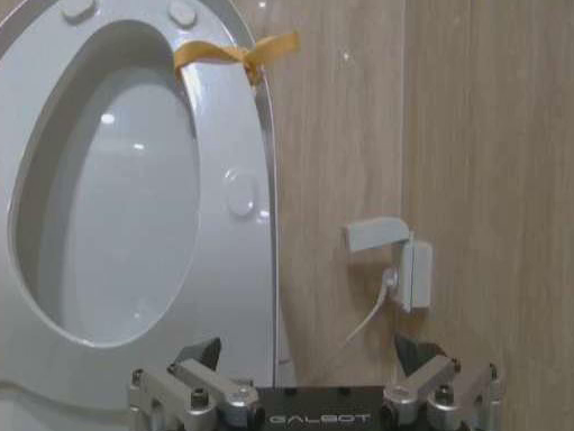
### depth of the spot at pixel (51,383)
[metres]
0.371 metres

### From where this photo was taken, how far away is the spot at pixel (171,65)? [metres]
0.488 metres

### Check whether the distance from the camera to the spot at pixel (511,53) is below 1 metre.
yes

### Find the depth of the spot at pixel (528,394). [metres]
0.442 metres

